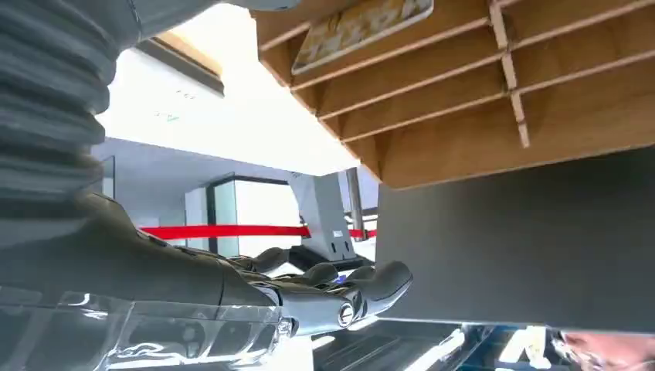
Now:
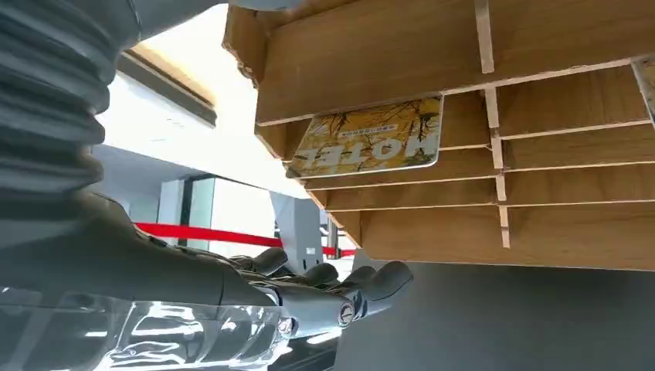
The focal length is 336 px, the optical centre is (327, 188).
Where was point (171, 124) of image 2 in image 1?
[181, 96]
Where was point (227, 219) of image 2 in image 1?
[252, 215]
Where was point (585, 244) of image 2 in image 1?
[608, 127]
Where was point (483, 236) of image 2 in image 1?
[501, 139]
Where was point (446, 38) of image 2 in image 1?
out of view
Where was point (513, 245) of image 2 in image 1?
[533, 142]
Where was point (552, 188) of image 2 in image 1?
[563, 62]
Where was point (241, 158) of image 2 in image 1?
[254, 134]
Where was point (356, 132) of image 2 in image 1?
[354, 19]
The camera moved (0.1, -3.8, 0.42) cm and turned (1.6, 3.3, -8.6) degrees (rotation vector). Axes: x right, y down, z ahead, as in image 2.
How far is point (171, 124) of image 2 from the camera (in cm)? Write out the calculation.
Match in image 1: (181, 96)
Lens distortion: small
Without the rotation = (181, 96) rotated by (-1.6, -3.3, 8.6) degrees = (174, 81)
Disparity in y = 81 - 124 = -43 px
Pixels from centre = 81 - 188 = -107 px
Depth = (focal length × move down - pixels from centre × move ahead) / disparity = (336 × (-3.8) - (-107) × 0.42) / (-43) = (-1276.8 - (-44.94)) / (-43) = -1231.86 / (-43) = 28.6 cm
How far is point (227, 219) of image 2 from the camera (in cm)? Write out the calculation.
Match in image 1: (252, 215)
Lens distortion: small
Without the rotation = (252, 215) rotated by (-1.6, -3.3, 8.6) degrees = (227, 212)
Disparity in y = 212 - 219 = -7 px, too small to triangulate
Depth by eye ≈ 337.4 cm
